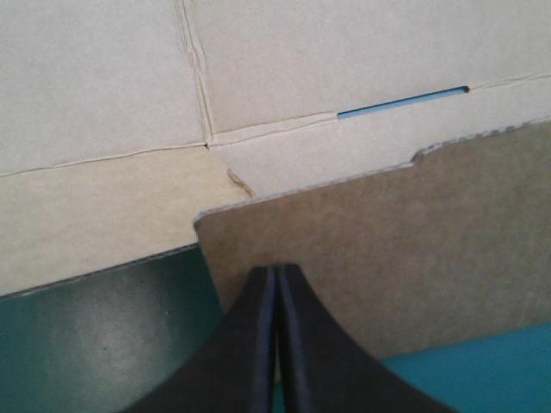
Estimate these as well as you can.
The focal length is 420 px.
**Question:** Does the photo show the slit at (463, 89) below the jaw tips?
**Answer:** No.

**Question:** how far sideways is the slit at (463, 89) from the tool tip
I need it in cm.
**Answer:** 9 centimeters right.

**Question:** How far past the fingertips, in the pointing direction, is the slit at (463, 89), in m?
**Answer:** 0.10 meters.

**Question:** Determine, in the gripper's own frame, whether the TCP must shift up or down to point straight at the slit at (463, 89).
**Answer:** Up.

